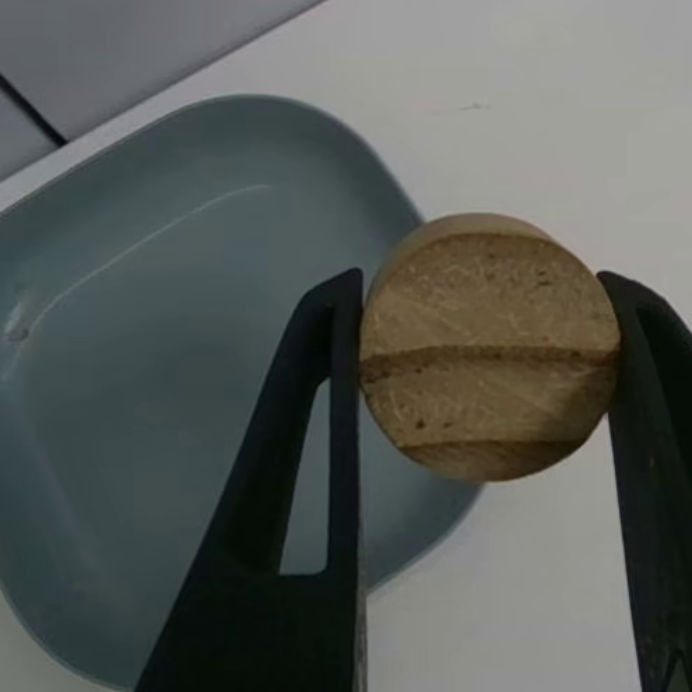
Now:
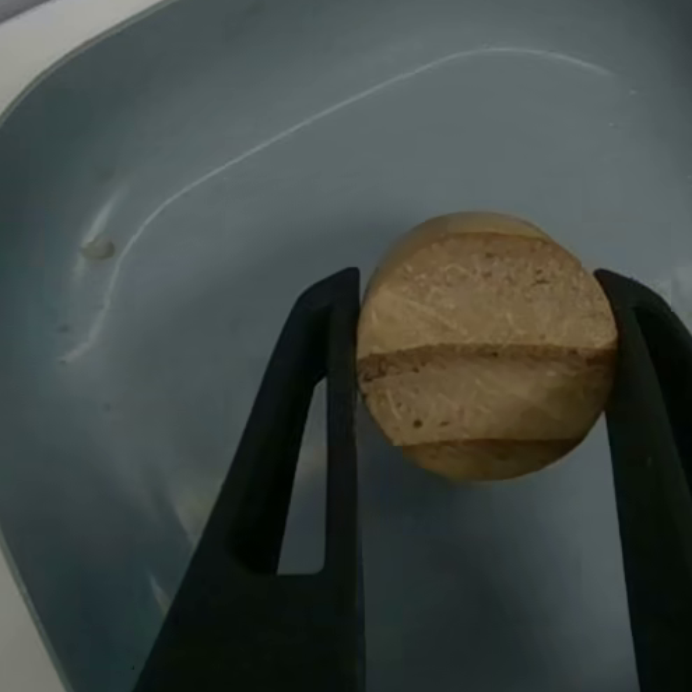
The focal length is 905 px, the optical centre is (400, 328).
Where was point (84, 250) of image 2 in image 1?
[7, 335]
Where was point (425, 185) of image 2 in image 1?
[213, 276]
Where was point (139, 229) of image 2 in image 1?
[41, 319]
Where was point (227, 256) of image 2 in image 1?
[95, 330]
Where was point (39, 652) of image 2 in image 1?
out of view
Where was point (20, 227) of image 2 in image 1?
out of view
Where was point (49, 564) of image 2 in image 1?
out of view
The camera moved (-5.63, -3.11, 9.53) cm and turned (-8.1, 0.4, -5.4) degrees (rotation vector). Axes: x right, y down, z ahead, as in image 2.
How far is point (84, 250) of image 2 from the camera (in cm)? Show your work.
Match in image 1: (7, 335)
Lens distortion: small
Without the rotation = (7, 335) rotated by (8.1, -0.4, 5.4) degrees = (2, 168)
Shift in x = 2 − 84 = -82 px
Pixels from centre = 2 − 400 = -398 px
Depth = (focal length × move right − pixels from centre × move ahead) ÷ shift = (905 × (-5.63) − (-398) × 9.53) ÷ (-82) = (-5095.15 − (-3792.94)) ÷ (-82) = -1302.21 ÷ (-82) = 15.9 cm
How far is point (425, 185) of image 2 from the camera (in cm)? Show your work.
Match in image 1: (213, 276)
Lens distortion: small
Without the rotation = (213, 276) rotated by (8.1, -0.4, 5.4) degrees = (215, 127)
Shift in x = 215 − 425 = -210 px
Pixels from centre = 215 − 400 = -185 px
Depth = (focal length × move right − pixels from centre × move ahead) ÷ shift = (905 × (-5.63) − (-185) × 9.53) ÷ (-210) = (-5095.15 − (-1763.05)) ÷ (-210) = -3332.1 ÷ (-210) = 15.9 cm
